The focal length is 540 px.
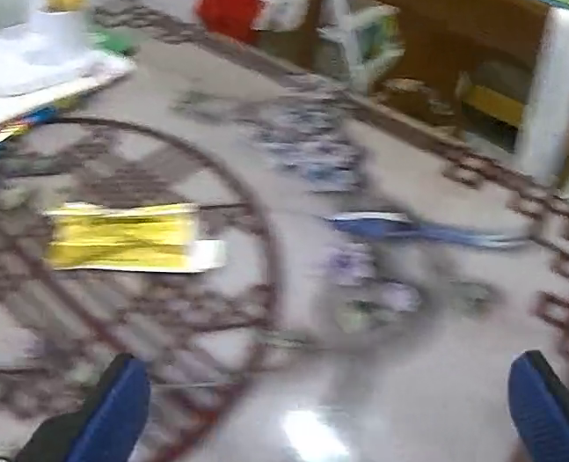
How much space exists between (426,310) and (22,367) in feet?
1.05

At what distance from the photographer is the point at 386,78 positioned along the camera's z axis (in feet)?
2.32

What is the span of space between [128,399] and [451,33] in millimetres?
639

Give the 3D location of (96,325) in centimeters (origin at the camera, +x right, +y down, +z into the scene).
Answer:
(-14.2, 7.1, 38.6)

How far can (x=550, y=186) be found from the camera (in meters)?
0.60

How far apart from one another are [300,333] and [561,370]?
220mm

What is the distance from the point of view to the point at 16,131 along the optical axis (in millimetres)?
533

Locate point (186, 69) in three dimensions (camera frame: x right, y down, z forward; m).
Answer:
(-0.134, -0.213, 0.694)

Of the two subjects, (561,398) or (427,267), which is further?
(427,267)

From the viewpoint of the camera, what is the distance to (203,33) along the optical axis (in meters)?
0.79

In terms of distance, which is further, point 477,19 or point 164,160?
point 477,19

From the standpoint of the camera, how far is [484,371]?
15.41 inches

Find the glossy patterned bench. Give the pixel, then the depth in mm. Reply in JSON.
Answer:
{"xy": [335, 456], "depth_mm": 331}

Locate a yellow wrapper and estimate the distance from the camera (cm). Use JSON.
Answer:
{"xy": [123, 236], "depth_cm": 41.2}

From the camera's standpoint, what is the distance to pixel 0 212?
45.8 centimetres

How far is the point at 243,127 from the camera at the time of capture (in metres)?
0.60

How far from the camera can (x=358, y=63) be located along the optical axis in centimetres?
114.6

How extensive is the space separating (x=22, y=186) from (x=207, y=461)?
327 mm

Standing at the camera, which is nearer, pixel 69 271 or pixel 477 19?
pixel 69 271
